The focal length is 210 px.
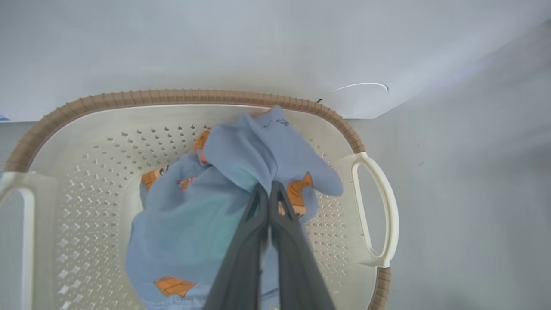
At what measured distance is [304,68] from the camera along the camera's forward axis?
225mm

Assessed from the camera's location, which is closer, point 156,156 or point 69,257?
point 69,257

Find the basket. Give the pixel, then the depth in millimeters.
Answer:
(172,97), 179 millimeters

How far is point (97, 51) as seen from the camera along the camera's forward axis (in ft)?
0.501

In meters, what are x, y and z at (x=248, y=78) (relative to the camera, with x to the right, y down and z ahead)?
(-0.026, -0.077, 0.225)

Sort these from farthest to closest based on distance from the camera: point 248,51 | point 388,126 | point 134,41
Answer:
1. point 388,126
2. point 248,51
3. point 134,41

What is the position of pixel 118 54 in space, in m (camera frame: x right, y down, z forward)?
(-0.121, -0.075, 0.161)

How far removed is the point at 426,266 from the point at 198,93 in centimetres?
47.7

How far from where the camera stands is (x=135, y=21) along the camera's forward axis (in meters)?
0.135

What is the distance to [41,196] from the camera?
0.159 m

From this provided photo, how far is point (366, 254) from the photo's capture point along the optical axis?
0.669 feet

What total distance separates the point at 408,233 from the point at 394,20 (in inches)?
14.44

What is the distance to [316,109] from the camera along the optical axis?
0.723ft

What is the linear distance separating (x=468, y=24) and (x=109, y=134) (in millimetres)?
354

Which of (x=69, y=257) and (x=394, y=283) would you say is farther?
(x=394, y=283)

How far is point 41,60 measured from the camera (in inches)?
5.88

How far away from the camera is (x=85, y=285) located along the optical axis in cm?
19.5

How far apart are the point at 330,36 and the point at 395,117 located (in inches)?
13.39
